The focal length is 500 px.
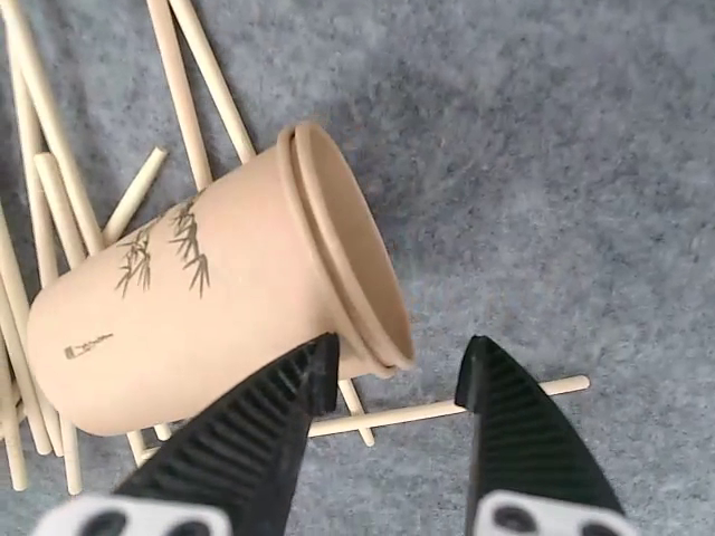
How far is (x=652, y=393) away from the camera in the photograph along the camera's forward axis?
0.21 meters

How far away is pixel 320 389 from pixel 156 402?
0.07m

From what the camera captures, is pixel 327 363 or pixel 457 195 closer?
pixel 327 363

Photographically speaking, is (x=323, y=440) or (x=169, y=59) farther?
(x=323, y=440)

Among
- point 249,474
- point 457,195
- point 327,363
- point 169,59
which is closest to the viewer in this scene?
point 249,474

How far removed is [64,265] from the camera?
0.619 feet

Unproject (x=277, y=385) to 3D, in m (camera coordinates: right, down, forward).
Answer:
(-0.020, 0.025, 0.109)

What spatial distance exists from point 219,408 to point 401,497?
6.63 inches

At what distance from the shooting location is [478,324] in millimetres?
198

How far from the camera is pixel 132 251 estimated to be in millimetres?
153

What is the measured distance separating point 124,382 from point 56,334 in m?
0.03

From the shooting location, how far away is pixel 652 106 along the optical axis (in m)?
0.16

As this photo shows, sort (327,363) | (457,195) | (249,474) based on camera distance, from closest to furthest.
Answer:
(249,474) → (327,363) → (457,195)

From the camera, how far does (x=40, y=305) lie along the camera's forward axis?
0.570ft

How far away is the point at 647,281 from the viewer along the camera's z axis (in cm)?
18.8

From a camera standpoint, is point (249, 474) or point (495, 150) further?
point (495, 150)

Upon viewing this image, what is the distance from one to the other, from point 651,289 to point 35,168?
0.22 metres

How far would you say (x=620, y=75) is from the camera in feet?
0.52

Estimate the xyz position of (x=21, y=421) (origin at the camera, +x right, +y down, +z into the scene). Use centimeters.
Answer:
(-15.3, 6.8, 22.2)

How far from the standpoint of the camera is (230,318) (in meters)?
0.14

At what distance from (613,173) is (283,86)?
0.11m

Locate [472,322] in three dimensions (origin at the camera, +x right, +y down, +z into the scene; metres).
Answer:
(0.040, 0.021, 0.197)

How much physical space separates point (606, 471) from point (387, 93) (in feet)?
0.64
